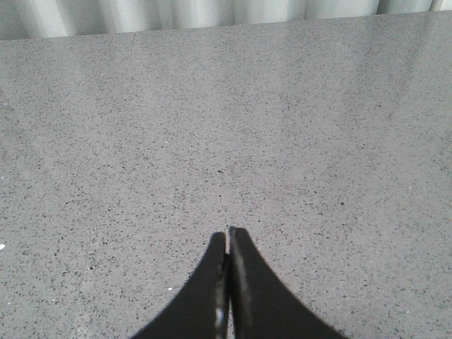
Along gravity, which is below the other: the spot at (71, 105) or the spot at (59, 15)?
It's the spot at (71, 105).
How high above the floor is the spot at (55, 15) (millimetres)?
It's 41 mm up.
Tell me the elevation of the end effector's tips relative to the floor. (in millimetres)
I'd estimate 165 mm.
